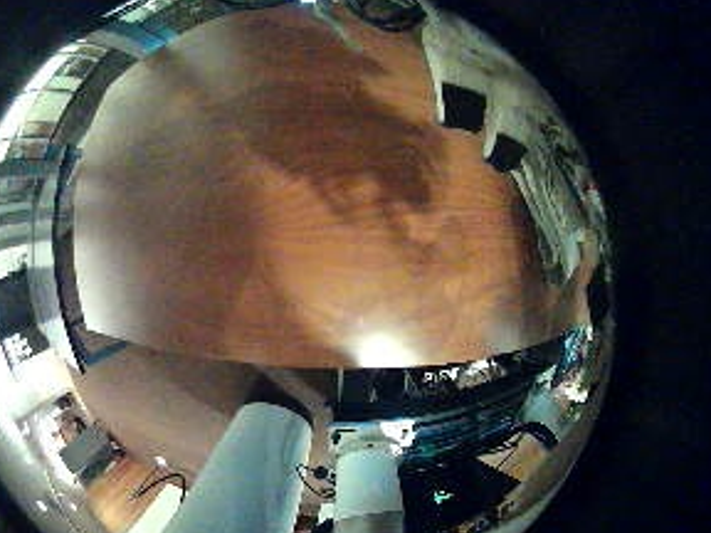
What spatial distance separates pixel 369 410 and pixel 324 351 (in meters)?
0.176

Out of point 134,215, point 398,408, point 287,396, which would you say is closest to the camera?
point 134,215

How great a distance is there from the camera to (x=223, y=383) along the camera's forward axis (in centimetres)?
81.0

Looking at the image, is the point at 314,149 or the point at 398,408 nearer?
the point at 314,149

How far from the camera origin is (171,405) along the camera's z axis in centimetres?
73.0

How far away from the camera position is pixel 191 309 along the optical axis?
4.86 inches

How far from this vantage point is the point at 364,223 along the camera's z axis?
5.65 inches

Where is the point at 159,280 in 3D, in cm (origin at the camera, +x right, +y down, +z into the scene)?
(-19.1, 0.6, 11.5)

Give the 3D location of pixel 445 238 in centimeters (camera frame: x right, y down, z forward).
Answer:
(7.5, -2.4, 15.4)

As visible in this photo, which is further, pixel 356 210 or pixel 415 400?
pixel 415 400

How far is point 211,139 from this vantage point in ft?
0.389

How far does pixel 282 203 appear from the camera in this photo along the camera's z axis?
13.3 cm

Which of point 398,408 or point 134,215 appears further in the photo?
point 398,408

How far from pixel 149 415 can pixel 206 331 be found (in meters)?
2.443

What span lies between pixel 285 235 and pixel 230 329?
98 millimetres

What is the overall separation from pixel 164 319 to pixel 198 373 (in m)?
1.221

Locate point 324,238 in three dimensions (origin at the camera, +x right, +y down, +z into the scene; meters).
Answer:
(-0.022, -0.022, 0.140)

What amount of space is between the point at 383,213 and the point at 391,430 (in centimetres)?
28.2

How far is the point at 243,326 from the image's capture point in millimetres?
133

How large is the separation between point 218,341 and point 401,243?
18.3 cm

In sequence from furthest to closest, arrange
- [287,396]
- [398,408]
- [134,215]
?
1. [287,396]
2. [398,408]
3. [134,215]

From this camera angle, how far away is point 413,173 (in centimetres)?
14.8

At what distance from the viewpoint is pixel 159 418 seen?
69.4 centimetres
